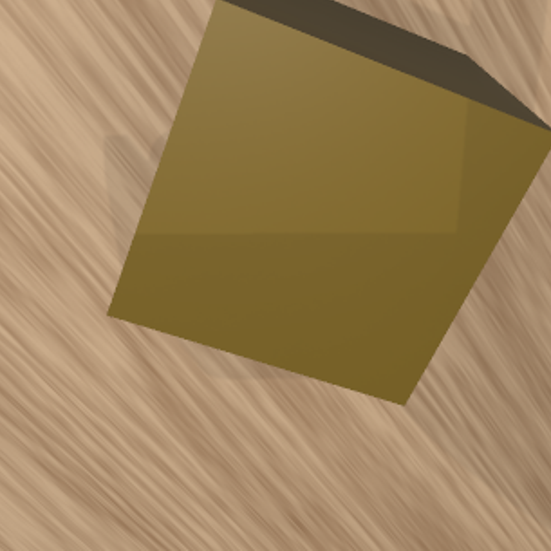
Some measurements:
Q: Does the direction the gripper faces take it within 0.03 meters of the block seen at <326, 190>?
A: Yes
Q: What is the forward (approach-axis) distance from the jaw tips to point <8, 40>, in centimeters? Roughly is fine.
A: 6 centimeters
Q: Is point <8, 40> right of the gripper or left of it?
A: Left
